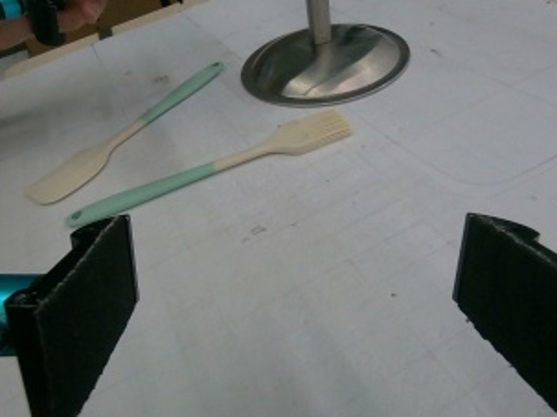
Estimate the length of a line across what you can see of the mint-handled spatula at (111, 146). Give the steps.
Actual span ≈ 20.6 cm
Edges: (36, 200), (223, 67)
Apparent span = sqrt((223 - 36)^2 + (200 - 67)^2) = 229 px
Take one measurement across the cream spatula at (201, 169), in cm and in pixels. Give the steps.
Actual span ≈ 19.6 cm
Edges: (76, 211), (347, 121)
Apparent span = sqrt((347 - 76)^2 + (211 - 121)^2) = 286 px
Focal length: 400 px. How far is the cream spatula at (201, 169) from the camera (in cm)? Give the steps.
Distance = focal length * actual span / apparent span = 400 * 19.6 / 286 = 27.4 cm
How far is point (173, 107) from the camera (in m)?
0.353
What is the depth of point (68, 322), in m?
0.067
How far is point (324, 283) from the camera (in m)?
0.201
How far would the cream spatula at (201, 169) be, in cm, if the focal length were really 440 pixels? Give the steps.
Distance = focal length * actual span / apparent span = 440 * 19.6 / 286 = 30.2 cm
